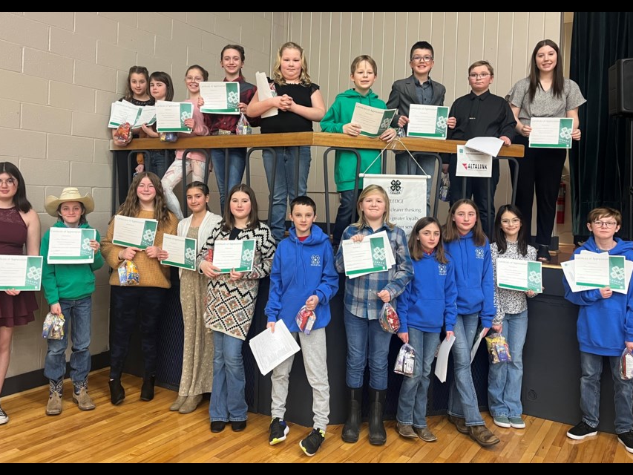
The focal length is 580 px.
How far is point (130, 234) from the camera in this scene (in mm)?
3280

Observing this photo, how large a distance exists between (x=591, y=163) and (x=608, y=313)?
8.79 feet

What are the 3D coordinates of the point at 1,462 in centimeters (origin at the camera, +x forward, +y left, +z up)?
(263, 143, -102)

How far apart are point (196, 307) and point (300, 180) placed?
93 centimetres

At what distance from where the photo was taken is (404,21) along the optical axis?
530cm

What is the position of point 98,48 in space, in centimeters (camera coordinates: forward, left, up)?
(388, 146, 127)

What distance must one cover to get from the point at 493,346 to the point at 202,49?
3.26 meters

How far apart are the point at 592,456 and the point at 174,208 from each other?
2628 mm

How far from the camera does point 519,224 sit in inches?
127

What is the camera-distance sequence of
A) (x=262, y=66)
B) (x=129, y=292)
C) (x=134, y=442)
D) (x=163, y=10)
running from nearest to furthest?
(x=134, y=442)
(x=129, y=292)
(x=163, y=10)
(x=262, y=66)

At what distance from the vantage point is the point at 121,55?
4045 millimetres

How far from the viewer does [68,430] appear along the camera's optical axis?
302 centimetres

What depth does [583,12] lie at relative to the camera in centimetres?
518

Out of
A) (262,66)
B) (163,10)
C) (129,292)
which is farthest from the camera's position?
(262,66)

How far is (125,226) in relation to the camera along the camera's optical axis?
10.8 ft

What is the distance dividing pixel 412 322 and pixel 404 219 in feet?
1.82

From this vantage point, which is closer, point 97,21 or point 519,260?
point 519,260

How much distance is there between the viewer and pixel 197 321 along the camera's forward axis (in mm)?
3325

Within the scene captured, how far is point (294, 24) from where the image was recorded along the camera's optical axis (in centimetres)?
584

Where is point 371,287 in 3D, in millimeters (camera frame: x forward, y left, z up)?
(2866, -268, -245)

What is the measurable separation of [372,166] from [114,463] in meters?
1.98

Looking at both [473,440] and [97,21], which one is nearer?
[473,440]
